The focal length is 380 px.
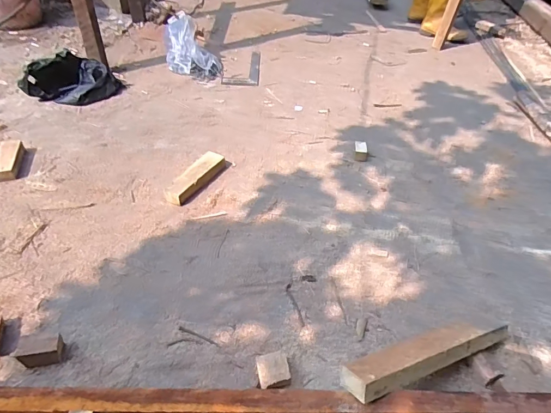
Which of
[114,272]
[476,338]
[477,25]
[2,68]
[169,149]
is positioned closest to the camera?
[476,338]

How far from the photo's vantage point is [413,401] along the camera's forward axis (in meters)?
0.631

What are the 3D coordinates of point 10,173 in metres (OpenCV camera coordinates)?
(-0.726, -0.090, 1.050)

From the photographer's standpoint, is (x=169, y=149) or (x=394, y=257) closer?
(x=394, y=257)

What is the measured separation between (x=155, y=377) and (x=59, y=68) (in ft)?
3.837

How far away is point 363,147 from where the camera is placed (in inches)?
48.58

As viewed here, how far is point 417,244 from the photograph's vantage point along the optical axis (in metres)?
1.024

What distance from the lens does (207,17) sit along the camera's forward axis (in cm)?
204.1

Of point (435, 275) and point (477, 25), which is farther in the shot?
point (477, 25)

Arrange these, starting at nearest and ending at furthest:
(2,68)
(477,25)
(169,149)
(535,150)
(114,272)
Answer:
(114,272) → (169,149) → (535,150) → (2,68) → (477,25)

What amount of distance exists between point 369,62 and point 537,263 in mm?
1133

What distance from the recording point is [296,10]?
217.6 centimetres

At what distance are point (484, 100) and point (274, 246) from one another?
1165 mm

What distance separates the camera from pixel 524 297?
0.932 metres

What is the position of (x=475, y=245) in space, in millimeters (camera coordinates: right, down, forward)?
(546, 106, 1045)

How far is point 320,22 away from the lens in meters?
2.085

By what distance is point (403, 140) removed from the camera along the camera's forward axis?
4.388 ft

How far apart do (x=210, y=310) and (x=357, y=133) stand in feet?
2.741

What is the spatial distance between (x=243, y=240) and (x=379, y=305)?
0.363 metres

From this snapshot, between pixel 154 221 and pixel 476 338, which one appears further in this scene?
pixel 154 221

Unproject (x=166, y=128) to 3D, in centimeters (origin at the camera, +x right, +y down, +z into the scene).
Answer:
(-37.1, -26.6, 130.4)

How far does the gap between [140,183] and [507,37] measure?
2149 mm

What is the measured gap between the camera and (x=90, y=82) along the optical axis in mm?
1372
